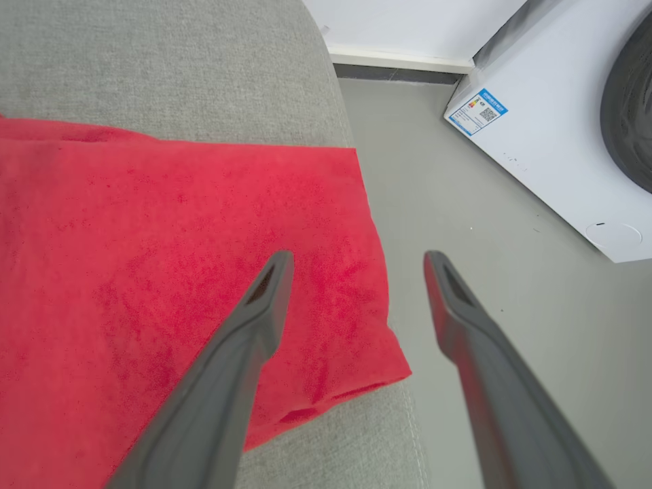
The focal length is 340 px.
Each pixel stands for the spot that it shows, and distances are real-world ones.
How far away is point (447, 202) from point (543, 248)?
27.1 cm

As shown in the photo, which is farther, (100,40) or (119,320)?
(100,40)

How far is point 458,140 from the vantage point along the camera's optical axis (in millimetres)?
734

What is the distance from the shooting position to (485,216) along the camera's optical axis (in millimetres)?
695

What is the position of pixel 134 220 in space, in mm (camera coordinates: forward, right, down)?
(144, -80, -10)

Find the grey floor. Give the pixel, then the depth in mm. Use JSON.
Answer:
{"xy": [534, 326], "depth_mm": 642}

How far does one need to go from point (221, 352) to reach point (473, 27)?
714 millimetres

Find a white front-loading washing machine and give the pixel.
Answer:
(602,136)

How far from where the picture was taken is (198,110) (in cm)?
19.0

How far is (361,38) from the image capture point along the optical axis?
1.900 feet

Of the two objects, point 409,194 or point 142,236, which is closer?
point 142,236

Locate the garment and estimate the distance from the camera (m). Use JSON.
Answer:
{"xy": [125, 271], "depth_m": 0.140}

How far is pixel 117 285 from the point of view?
13.7 centimetres

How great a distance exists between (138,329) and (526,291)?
72.8 cm

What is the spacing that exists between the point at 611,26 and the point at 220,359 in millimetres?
659

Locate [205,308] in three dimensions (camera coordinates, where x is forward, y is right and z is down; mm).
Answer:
(146, -51, 27)

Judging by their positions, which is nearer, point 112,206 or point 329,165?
point 112,206

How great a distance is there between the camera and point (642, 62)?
41.9 cm

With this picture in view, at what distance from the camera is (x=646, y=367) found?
0.694 meters

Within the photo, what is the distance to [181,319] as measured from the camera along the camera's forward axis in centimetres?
14.2
